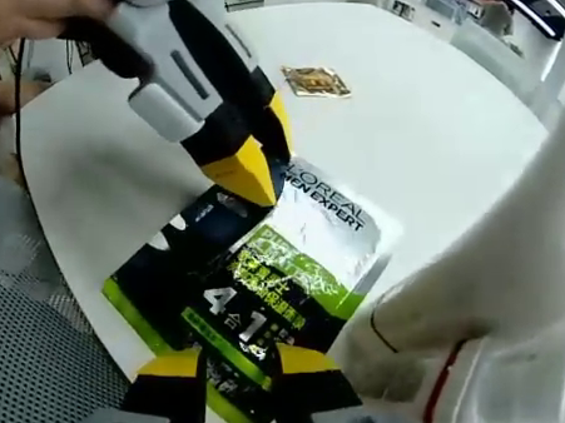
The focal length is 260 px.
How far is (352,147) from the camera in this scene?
0.684 feet

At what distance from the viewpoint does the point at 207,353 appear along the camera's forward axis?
0.110m

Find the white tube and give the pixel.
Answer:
[545,245]

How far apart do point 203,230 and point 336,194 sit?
8.9cm

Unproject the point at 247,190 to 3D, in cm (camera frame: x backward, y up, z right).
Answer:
(-13.7, 1.1, -1.8)

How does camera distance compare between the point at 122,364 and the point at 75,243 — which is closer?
the point at 122,364

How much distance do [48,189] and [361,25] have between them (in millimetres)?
633

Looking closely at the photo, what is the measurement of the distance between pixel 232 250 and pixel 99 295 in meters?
0.082

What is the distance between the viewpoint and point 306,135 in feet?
0.680

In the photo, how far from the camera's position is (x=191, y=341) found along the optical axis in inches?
4.41

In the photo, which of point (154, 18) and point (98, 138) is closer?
point (154, 18)

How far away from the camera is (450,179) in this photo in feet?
0.694

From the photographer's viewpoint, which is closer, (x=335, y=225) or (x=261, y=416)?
(x=261, y=416)

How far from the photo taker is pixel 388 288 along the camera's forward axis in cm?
14.4

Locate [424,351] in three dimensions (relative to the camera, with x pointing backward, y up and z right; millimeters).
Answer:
(-65, -41, 46)

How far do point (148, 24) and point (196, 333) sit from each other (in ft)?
0.468

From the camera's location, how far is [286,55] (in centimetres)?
29.6

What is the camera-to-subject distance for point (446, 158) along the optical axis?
0.229 m
